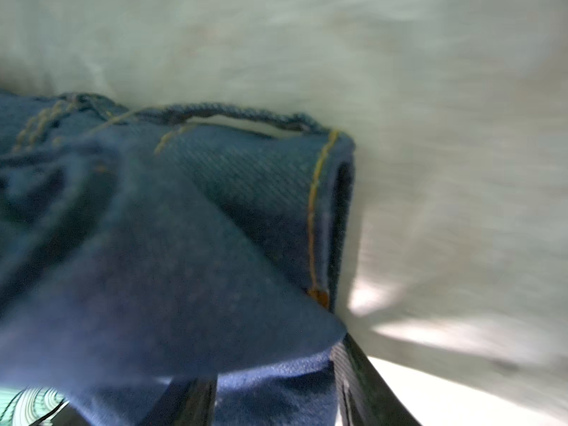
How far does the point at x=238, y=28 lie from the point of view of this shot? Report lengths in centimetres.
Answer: The depth is 6.2 cm.
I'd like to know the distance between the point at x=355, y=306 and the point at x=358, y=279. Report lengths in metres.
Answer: Estimated: 0.012 m.
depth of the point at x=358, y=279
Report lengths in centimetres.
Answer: It's 8.1 cm away.
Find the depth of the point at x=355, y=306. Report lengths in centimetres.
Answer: The camera is 8.6 cm from the point at x=355, y=306.
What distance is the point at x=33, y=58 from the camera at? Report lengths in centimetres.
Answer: 10.4 cm, roughly.
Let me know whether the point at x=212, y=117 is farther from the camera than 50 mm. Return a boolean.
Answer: True
